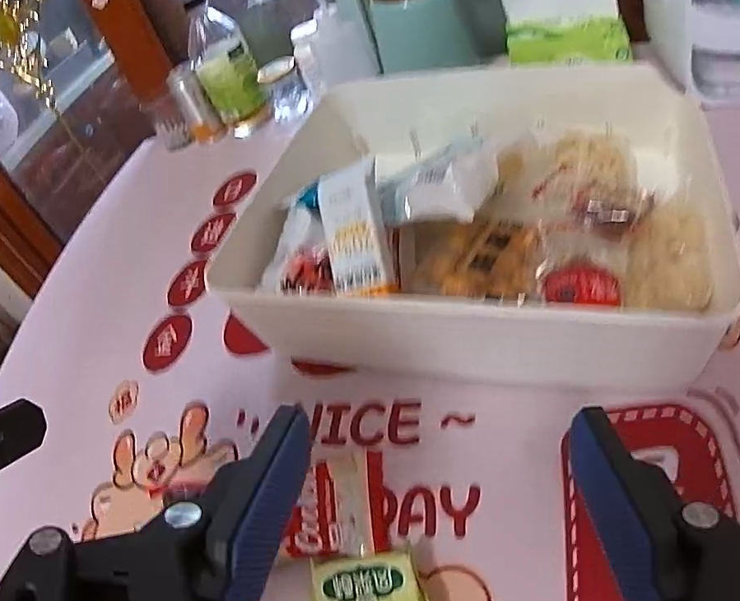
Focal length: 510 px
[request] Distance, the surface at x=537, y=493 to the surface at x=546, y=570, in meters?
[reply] It's about 0.045 m.
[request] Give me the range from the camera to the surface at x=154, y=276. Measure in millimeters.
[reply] Around 501 mm.
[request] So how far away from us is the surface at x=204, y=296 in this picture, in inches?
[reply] Depth: 17.7 in.
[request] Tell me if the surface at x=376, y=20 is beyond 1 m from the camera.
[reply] No
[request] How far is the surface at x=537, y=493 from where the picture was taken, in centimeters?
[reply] Approximately 25.2 cm.
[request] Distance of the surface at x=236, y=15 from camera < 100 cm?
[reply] Yes
